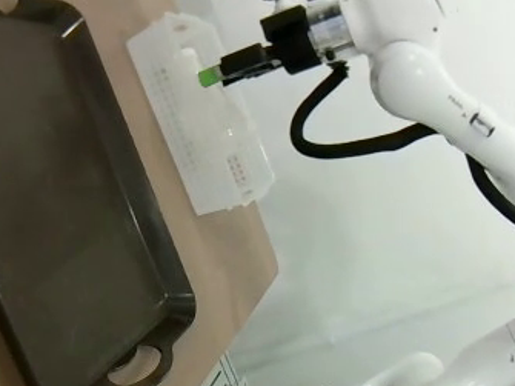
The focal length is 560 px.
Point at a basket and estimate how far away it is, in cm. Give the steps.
Position in the image: (205, 123)
Edges: (163, 19), (239, 205)
Size in the image = √((239 - 163)² + (205 - 19)²) = 201 px
Real size ≈ 27.3 cm
Depth = focal length × real size / size in the image = 560 × 27.3 / 201 = 76.1 cm
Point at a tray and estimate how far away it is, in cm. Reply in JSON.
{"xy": [62, 228], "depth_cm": 49.6}
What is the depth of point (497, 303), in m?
1.66
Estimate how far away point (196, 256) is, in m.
0.75
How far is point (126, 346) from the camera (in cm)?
53.5
